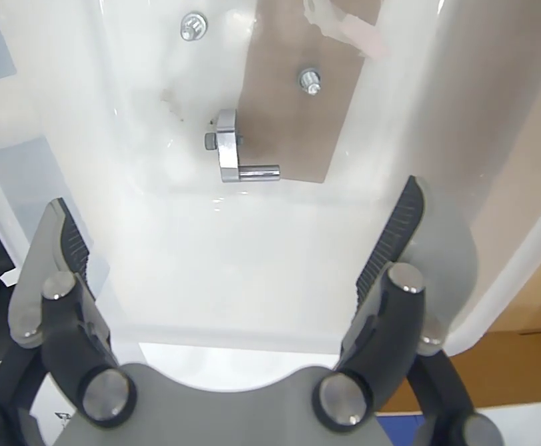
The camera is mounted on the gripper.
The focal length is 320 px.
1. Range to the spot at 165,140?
The spot at 165,140 is at a depth of 0.186 metres.
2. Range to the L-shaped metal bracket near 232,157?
The L-shaped metal bracket near 232,157 is at a depth of 0.181 metres.
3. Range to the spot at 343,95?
The spot at 343,95 is at a depth of 0.177 metres.
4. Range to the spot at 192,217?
The spot at 192,217 is at a depth of 0.232 metres.
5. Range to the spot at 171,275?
The spot at 171,275 is at a depth of 0.277 metres.
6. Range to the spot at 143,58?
The spot at 143,58 is at a depth of 0.151 metres.
